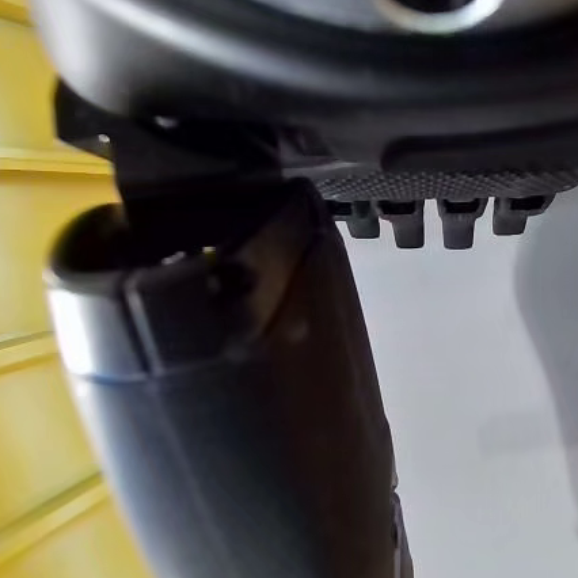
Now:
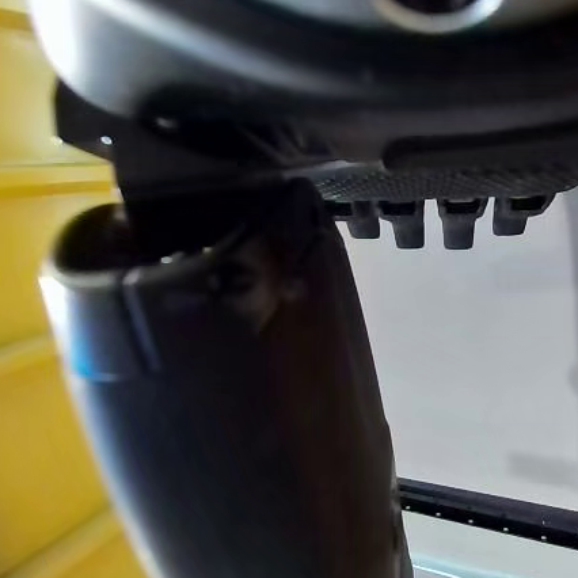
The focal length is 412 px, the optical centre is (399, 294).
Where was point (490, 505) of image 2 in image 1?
out of view
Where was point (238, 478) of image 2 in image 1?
on the gripper
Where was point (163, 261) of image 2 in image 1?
on the gripper
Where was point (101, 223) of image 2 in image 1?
on the gripper
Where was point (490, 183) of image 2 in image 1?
on the gripper
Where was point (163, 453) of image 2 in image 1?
on the gripper
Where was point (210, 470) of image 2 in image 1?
on the gripper
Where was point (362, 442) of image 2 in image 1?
on the gripper
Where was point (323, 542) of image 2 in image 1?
on the gripper
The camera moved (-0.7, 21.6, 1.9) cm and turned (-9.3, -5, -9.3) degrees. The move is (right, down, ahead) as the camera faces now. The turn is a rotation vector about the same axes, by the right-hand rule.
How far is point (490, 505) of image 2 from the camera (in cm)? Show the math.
Same point in image 1: out of view, so can't triangulate
Depth ≈ 62.5 cm
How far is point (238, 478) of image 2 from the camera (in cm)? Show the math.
Same point in image 1: it moves with the camera, so can't triangulate
Depth ≈ 5.2 cm
